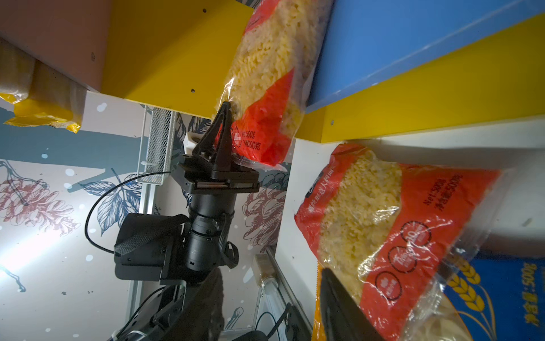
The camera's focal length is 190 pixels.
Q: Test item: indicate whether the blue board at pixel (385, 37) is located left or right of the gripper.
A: right
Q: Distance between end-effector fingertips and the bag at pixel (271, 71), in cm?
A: 15.6
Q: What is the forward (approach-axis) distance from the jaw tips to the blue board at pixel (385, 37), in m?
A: 0.081
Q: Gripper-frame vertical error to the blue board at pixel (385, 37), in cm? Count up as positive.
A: 10.3
